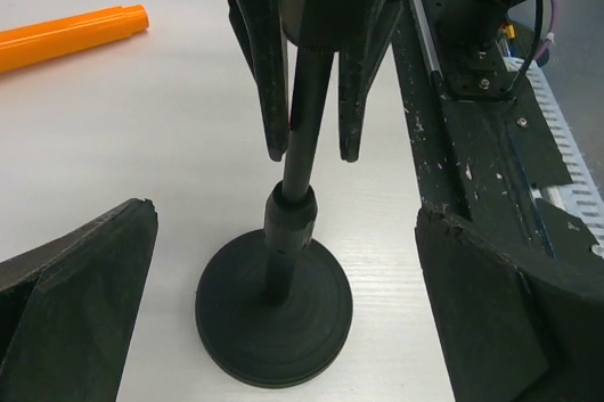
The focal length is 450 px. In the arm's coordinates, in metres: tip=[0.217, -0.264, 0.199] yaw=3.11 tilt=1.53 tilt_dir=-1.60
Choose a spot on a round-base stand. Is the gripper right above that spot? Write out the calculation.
Round-base stand: pixel (269, 346)
Going straight down, the gripper lands at: (272, 348)
Error right in the image ≈ -0.002 m
Error up in the image ≈ 0.001 m
Image right, in the arm's axes = (cos(yaw), sin(yaw)) = (cos(3.11), sin(3.11)) = (-1.000, 0.032)
Image up, in the arm's axes = (-sin(yaw), cos(yaw)) = (-0.032, -1.000)
Move = error right × image right + error up × image up = -0.002 × (-1.000, 0.032) + 0.001 × (-0.032, -1.000) = (0.002, -0.001) m
Goal = tip + move = (0.217, -0.264) + (0.002, -0.001) = (0.219, -0.265) m
Distance to move = √(0.002² + (-0.001)²) = 0.002 m
Lined up (within 0.02 m)? 0.002 < 0.02, so yes
